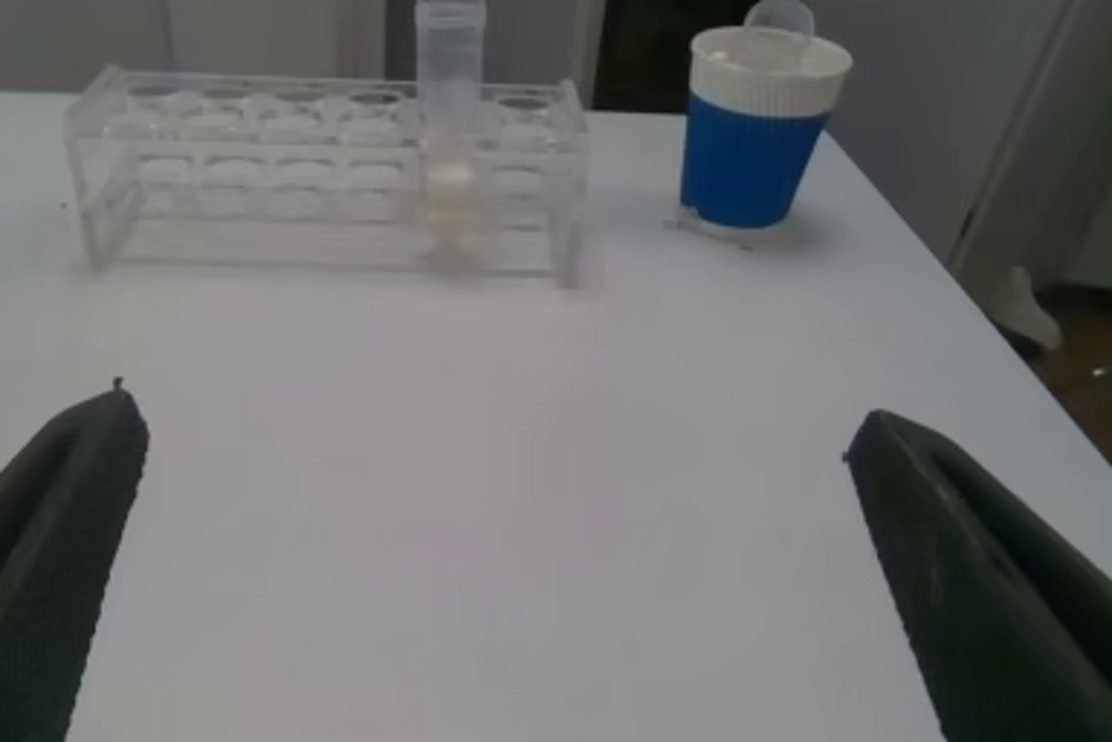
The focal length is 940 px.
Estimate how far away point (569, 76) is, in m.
1.16
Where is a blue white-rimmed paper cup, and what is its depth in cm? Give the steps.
Location: (757, 111)
Endpoints: (689, 127), (818, 138)
Apparent size = √((818 - 689)² + (138 - 127)²) = 129 px
Real size ≈ 6.4 cm
Distance from the camera = focal length × real size / apparent size = 940 × 6.4 / 129 = 46.6 cm
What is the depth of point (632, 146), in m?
0.59
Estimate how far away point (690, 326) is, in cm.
43.3
